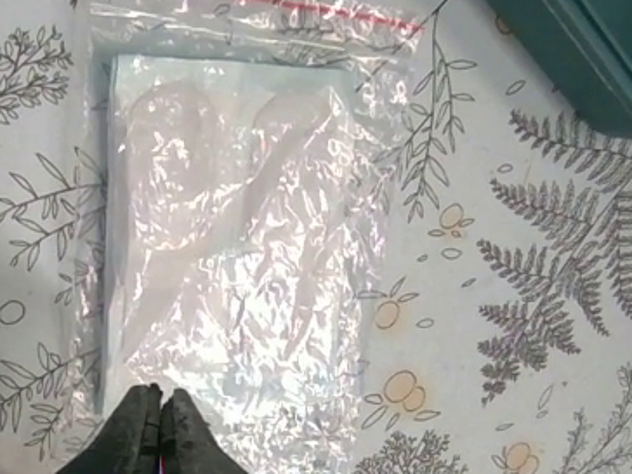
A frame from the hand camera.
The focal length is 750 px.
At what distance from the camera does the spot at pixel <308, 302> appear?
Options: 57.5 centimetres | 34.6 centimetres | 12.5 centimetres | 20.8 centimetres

20.8 centimetres

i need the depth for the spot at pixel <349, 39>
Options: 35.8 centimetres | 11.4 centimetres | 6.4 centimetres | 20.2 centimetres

20.2 centimetres

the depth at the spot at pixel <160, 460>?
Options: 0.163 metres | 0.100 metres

0.100 metres

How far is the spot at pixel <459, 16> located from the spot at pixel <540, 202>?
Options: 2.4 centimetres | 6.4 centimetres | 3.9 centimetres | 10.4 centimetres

6.4 centimetres

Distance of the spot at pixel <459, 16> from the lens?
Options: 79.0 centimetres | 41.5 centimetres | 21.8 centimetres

21.8 centimetres

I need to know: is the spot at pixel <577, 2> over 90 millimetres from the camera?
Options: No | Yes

Yes

